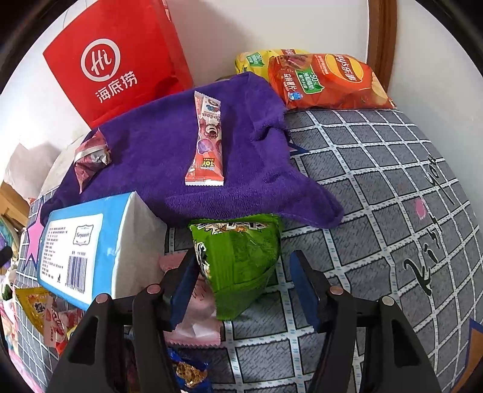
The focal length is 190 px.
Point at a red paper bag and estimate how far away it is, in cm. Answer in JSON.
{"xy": [126, 67], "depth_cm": 18.8}
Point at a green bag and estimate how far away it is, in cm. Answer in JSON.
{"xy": [237, 253], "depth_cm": 9.2}
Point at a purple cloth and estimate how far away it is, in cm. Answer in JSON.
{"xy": [151, 141], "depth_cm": 22.9}
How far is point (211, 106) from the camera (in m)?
0.193
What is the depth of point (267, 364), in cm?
9.2
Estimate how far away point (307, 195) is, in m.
0.124
